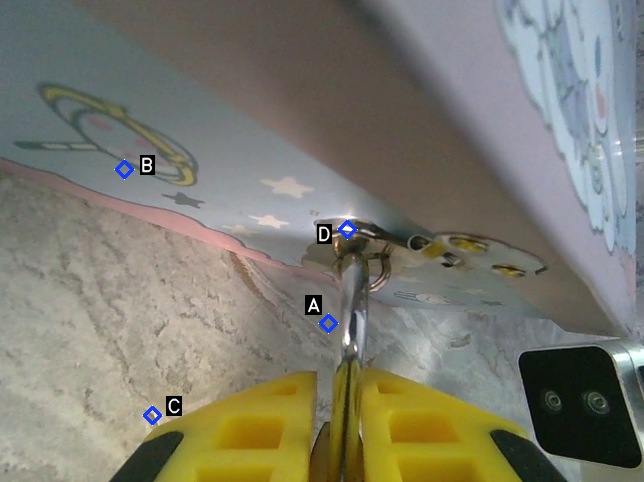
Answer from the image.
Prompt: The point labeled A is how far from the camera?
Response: 132 mm

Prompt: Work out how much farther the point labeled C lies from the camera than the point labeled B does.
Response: 24 mm

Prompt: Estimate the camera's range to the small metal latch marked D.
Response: 71 mm

